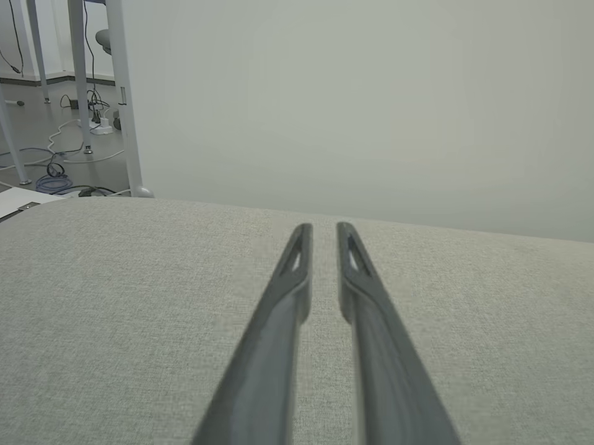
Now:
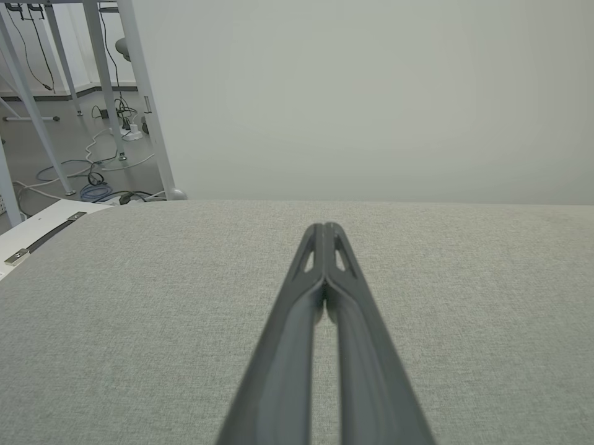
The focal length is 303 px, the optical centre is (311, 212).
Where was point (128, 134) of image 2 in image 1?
[97, 128]
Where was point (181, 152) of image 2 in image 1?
[153, 149]
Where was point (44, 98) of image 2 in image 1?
[11, 80]
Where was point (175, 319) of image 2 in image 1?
[129, 323]
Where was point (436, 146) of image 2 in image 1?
[413, 170]
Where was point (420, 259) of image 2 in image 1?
[395, 277]
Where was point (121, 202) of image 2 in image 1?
[81, 195]
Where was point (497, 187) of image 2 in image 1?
[466, 215]
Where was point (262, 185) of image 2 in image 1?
[236, 192]
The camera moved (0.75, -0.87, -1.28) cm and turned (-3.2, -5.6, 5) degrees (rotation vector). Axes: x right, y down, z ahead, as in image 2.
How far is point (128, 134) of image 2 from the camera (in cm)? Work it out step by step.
Same point in image 1: (97, 128)
Lens distortion: small
With the camera's turn undone = (97, 128) rotated by (3.2, 5.6, -5) degrees = (129, 132)
Shift in y = 132 - 134 = -2 px, too small to triangulate
Depth: about 168.8 cm
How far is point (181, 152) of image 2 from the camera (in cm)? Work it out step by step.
Same point in image 1: (153, 149)
Lens distortion: small
With the camera's turn undone = (153, 149) rotated by (3.2, 5.6, -5) degrees = (182, 147)
Shift in y = 147 - 152 = -5 px, too small to triangulate
Depth: about 67.1 cm
